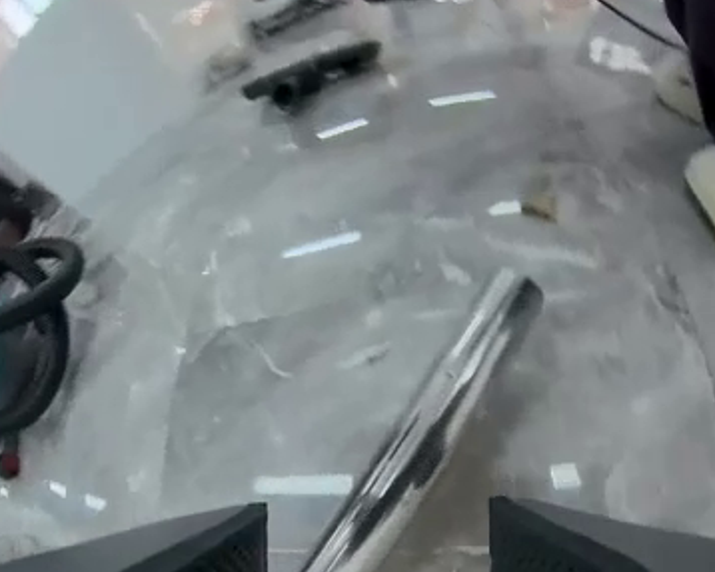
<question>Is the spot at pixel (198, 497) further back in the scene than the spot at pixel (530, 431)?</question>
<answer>yes</answer>
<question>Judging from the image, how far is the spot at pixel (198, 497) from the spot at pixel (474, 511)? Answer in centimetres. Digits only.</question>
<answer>19.8</answer>
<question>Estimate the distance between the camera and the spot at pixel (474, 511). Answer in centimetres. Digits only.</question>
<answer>12.1</answer>
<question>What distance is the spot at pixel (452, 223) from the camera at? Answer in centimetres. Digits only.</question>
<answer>23.3</answer>
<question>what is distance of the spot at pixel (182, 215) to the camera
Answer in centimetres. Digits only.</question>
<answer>42.5</answer>
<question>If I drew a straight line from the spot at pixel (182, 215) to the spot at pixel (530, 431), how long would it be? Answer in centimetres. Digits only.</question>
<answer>48.9</answer>
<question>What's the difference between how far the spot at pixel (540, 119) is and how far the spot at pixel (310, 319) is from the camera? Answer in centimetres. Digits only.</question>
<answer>4.8</answer>
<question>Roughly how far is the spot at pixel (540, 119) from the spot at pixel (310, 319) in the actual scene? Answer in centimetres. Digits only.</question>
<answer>30.4</answer>
